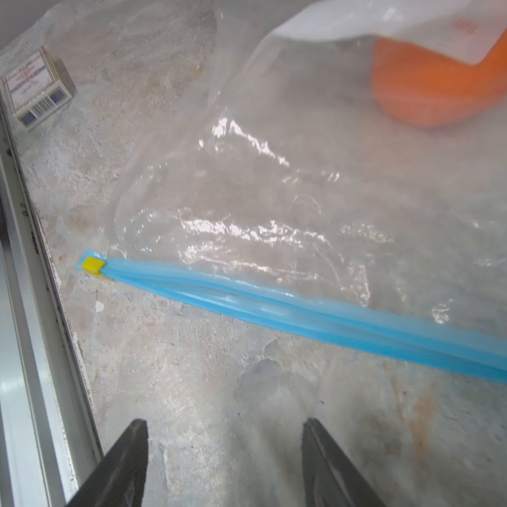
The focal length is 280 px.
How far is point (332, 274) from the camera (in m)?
0.152
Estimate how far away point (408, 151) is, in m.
0.165
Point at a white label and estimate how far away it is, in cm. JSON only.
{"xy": [31, 78], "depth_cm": 31.4}
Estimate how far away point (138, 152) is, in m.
0.241
